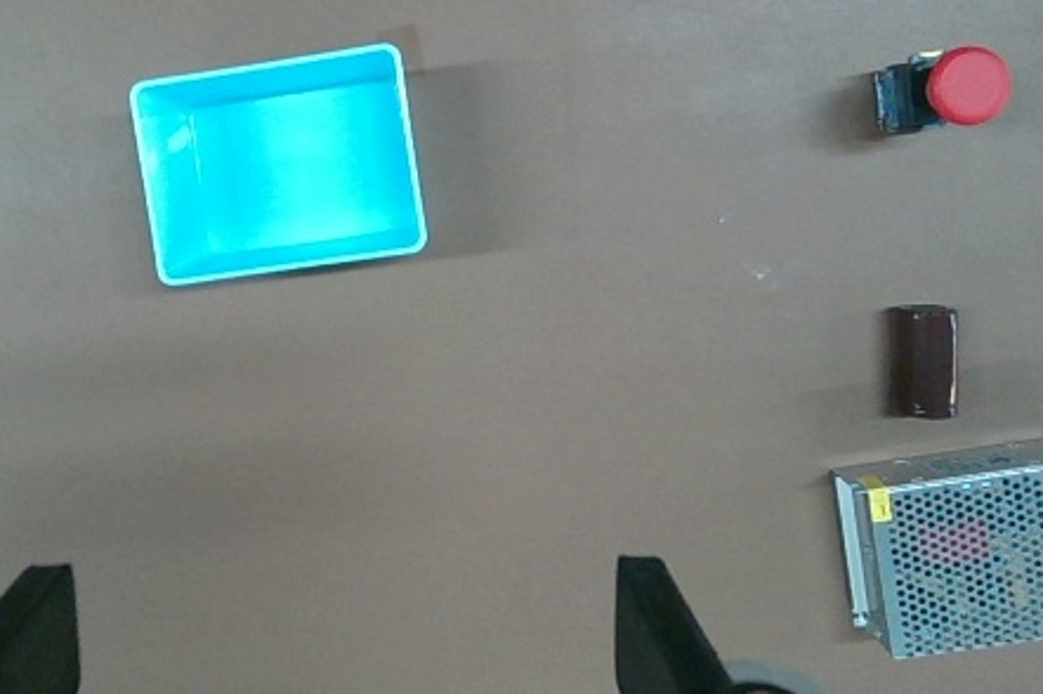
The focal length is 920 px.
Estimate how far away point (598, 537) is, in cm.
54.7
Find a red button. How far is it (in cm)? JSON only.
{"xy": [971, 86], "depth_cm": 44.3}
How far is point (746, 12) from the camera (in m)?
0.52
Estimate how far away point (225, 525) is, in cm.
56.1
